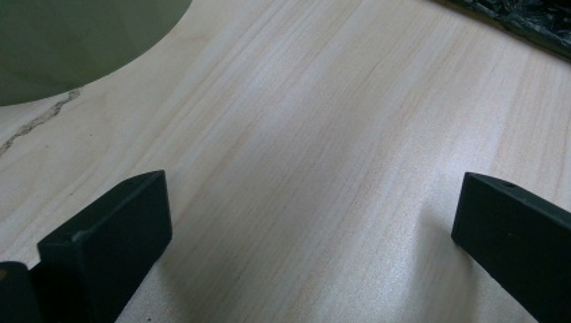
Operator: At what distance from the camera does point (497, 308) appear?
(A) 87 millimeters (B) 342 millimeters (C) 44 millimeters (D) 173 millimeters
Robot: A
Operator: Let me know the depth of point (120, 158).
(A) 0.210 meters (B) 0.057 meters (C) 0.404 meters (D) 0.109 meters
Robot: D
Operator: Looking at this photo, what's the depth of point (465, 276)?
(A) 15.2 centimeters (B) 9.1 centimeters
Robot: B
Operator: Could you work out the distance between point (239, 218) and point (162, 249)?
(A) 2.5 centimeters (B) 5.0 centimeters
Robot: A
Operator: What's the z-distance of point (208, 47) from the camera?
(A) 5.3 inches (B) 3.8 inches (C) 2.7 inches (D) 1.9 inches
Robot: A
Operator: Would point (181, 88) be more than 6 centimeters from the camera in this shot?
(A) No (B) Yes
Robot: B
